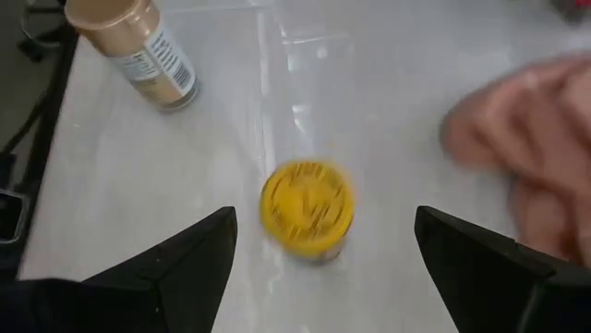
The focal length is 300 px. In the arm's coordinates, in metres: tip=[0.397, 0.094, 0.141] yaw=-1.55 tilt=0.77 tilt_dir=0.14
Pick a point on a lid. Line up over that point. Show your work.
Lid: at (307, 205)
Going straight down, the gripper lands at: (333, 235)
Gap right in the picture ≈ -0.013 m
Gap up in the picture ≈ 0.015 m
Picture right, in the arm's axes = (cos(yaw), sin(yaw)) = (cos(-1.55), sin(-1.55)) = (0.021, -1.000)
Picture up, in the arm's axes = (-sin(yaw), cos(yaw)) = (1.000, 0.021)
Move = gap right × picture right + gap up × picture up = -0.013 × (0.021, -1.000) + 0.015 × (1.000, 0.021) = (0.015, 0.013) m
Target = tip + move = (0.397, 0.094) + (0.015, 0.013) = (0.412, 0.107) m
Length of the move = √(0.015² + 0.013²) = 0.01985 m
Lined up before moving (within 0.02 m)? 0.01985 < 0.02, so yes
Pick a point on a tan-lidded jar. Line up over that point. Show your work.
Tan-lidded jar: at (134, 46)
Going straight down, the gripper lands at: (333, 235)
Gap right in the picture ≈ -0.148 m
Gap up in the picture ≈ 0.148 m
Picture right, in the arm's axes = (cos(yaw), sin(yaw)) = (cos(-1.55), sin(-1.55)) = (0.021, -1.000)
Picture up, in the arm's axes = (-sin(yaw), cos(yaw)) = (1.000, 0.021)
Move = gap right × picture right + gap up × picture up = -0.148 × (0.021, -1.000) + 0.148 × (1.000, 0.021) = (0.145, 0.151) m
Target = tip + move = (0.397, 0.094) + (0.145, 0.151) = (0.542, 0.245) m
Length of the move = √(0.145² + 0.151²) = 0.209 m
Lined up before moving (within 0.02 m)? 0.209 ≥ 0.02, so no
